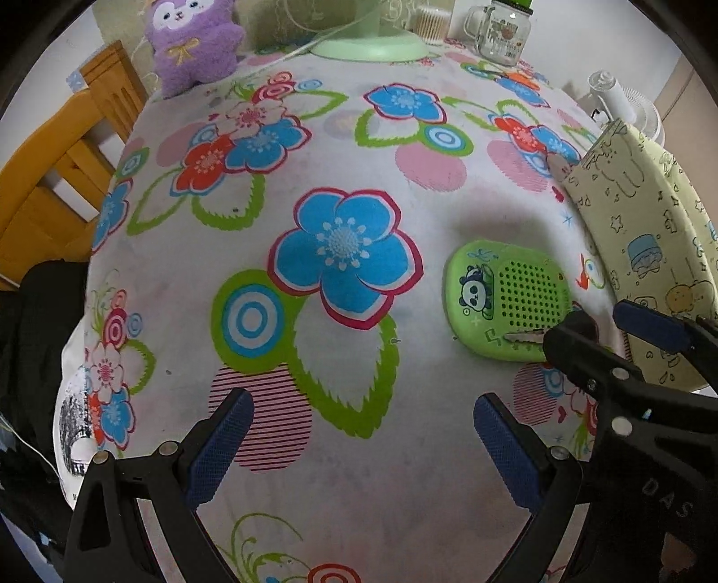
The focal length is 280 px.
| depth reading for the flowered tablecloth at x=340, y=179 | 17.4cm |
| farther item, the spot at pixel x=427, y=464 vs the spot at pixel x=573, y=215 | The spot at pixel x=573, y=215 |
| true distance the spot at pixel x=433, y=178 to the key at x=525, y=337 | 12.4cm |
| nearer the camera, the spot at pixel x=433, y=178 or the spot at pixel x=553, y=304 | The spot at pixel x=553, y=304 |
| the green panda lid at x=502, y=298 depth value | 14.5cm |
